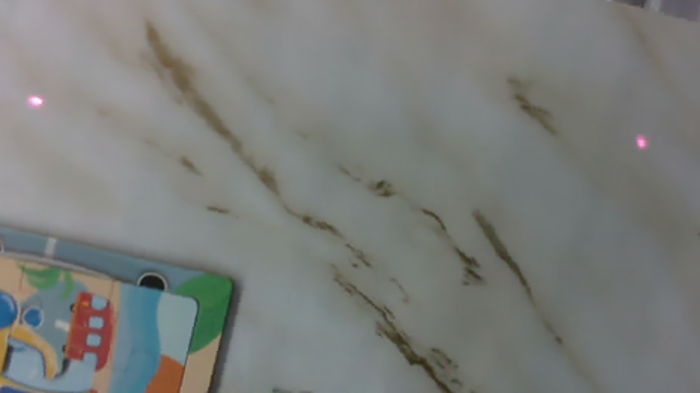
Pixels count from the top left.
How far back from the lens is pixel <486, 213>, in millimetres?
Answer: About 315 mm.
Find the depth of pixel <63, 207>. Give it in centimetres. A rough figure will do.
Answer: Pixel <63, 207> sits about 30 cm away.
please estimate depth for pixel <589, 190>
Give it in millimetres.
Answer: The camera is 317 mm from pixel <589, 190>.
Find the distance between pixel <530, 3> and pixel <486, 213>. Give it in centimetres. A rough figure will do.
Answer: Estimated: 10 cm.
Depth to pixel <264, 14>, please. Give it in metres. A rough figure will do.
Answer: It's 0.31 m away.
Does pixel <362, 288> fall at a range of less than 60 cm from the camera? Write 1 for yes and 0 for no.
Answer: 1
